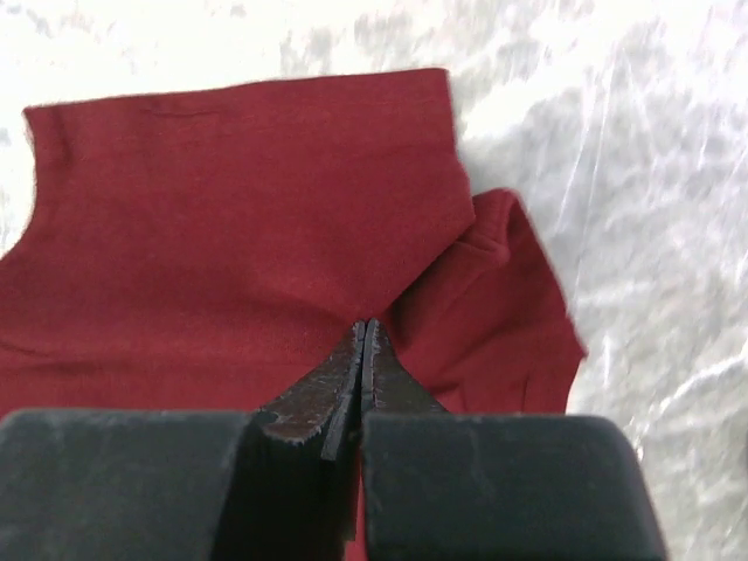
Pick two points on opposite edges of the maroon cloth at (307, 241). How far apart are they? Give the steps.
Actual size: about 23.9 cm
Edges: (19, 244), (535, 239)
Size in pixels = sqrt((535 - 19)^2 + (244 - 239)^2) = 516 px
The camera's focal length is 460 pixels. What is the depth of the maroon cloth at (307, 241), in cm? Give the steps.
Distance = focal length * actual size / size in pixels = 460 * 23.9 / 516 = 21.3 cm
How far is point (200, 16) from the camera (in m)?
0.198
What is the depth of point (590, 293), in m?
0.235
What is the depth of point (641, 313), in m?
0.239
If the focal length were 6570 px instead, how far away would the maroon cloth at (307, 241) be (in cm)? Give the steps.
Distance = focal length * actual size / size in pixels = 6570 * 23.9 / 516 = 304.3 cm
